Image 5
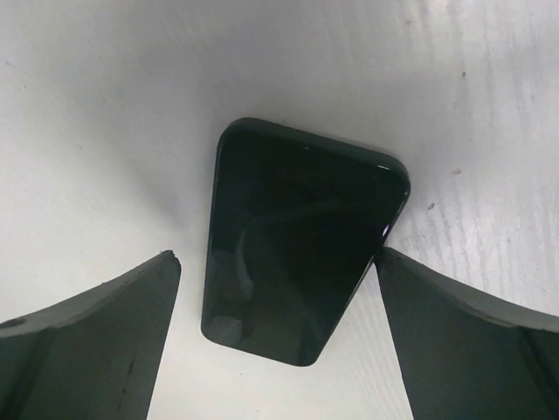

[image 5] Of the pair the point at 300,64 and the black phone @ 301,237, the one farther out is the black phone @ 301,237.
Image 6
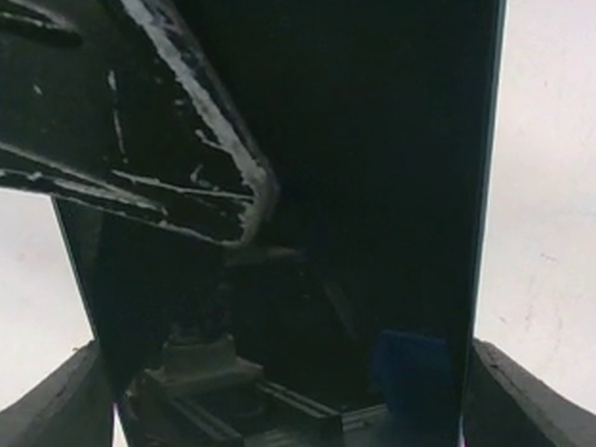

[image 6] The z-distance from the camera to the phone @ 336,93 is 11.2 cm.
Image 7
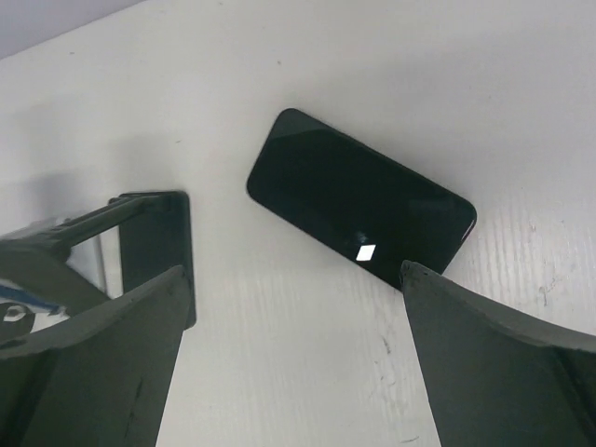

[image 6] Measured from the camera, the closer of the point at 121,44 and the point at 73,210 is the point at 121,44.
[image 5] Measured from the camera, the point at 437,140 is 11.8 cm away.
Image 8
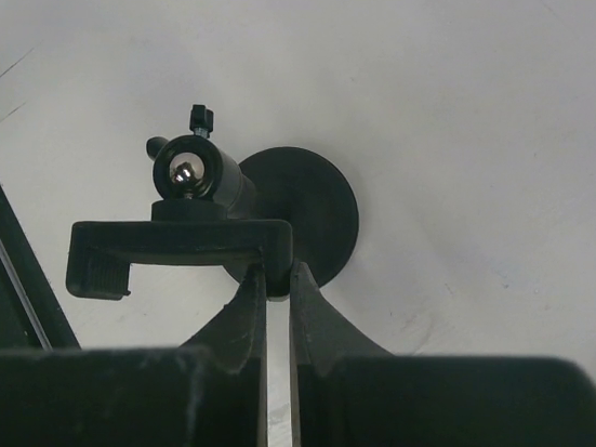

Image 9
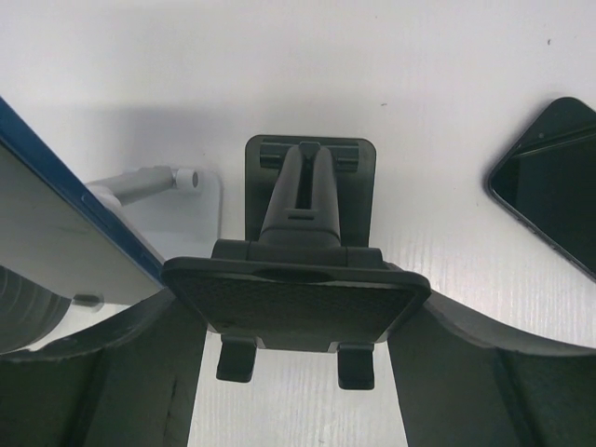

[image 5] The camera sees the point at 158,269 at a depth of 12.4 cm.
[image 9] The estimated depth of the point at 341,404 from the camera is 22.8 cm.
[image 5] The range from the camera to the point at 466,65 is 10.2 cm.
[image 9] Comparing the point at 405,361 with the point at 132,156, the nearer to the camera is the point at 405,361.
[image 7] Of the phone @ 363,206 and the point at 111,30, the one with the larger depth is the point at 111,30.
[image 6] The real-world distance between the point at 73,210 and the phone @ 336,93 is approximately 4.8 cm.
